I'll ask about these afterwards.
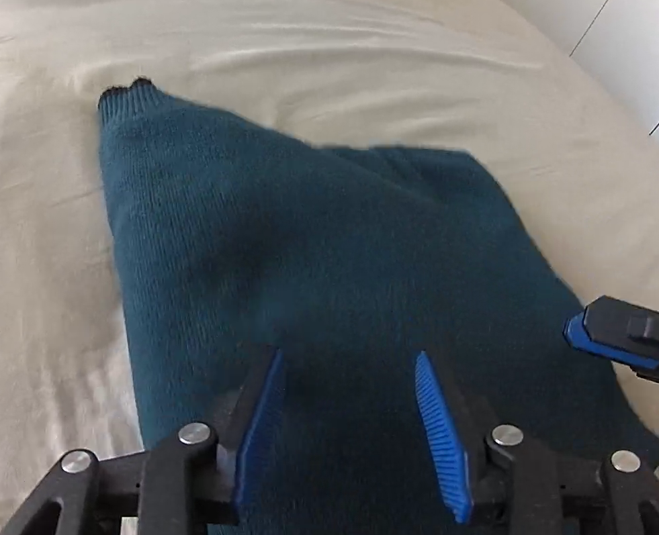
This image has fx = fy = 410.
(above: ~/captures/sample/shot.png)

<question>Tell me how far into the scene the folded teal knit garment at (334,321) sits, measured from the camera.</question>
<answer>0.158 m.</answer>
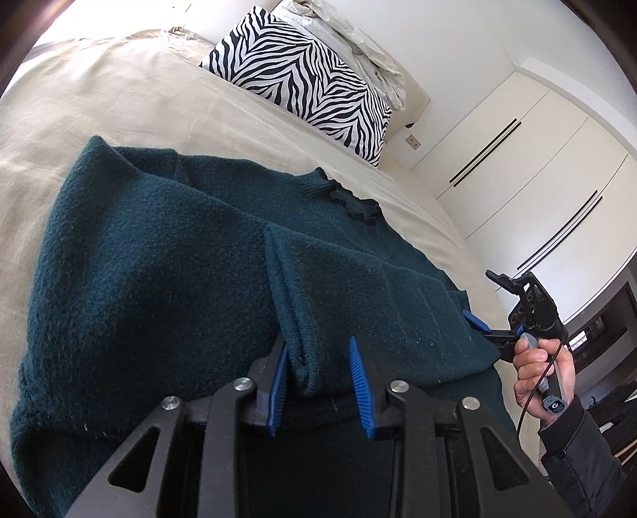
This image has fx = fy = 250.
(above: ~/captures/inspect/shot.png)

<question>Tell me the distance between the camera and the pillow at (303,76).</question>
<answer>0.463 m.</answer>
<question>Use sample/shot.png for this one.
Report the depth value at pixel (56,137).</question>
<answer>0.205 m.</answer>
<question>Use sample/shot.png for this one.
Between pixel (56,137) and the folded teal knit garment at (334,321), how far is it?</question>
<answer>0.203 m.</answer>
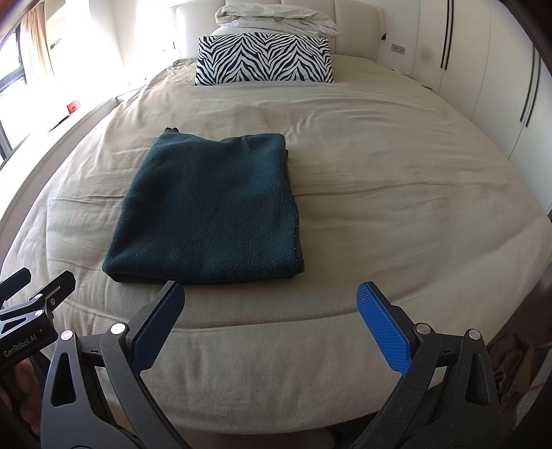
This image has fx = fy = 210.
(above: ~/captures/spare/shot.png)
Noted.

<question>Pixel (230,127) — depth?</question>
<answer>0.509 m.</answer>
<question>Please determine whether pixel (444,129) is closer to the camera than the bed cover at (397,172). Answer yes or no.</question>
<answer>No.</answer>
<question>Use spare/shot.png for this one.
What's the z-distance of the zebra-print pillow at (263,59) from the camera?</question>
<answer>0.748 m.</answer>
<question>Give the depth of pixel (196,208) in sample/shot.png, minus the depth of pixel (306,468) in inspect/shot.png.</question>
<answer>0.080 m.</answer>
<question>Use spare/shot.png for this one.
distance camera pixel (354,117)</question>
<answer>0.557 m.</answer>
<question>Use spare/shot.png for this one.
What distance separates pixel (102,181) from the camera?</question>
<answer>0.392 m.</answer>
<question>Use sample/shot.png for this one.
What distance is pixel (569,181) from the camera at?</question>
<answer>0.365 m.</answer>
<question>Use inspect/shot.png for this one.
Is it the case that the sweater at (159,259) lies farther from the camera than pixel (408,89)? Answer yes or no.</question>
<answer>No.</answer>
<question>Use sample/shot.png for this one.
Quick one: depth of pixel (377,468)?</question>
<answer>0.132 m.</answer>
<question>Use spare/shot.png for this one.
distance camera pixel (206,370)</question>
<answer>0.173 m.</answer>
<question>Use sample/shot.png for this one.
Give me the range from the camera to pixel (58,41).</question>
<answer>0.264 m.</answer>
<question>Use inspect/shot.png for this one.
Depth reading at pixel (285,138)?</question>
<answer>0.296 m.</answer>
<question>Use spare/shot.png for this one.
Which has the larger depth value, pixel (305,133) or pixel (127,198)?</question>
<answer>Pixel (305,133).</answer>
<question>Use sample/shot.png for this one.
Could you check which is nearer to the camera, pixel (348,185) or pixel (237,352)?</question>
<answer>Pixel (237,352).</answer>
